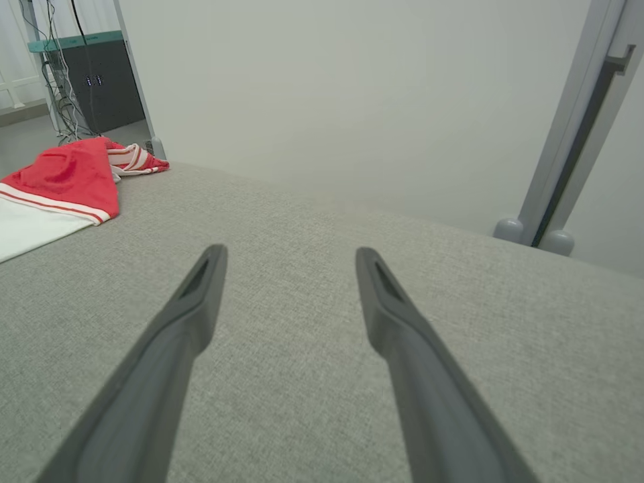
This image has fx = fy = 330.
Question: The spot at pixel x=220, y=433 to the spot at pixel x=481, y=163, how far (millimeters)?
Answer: 536mm.

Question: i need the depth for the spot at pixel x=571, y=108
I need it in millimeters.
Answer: 450mm.

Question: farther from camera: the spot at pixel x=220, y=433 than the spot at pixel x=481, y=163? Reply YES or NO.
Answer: NO.

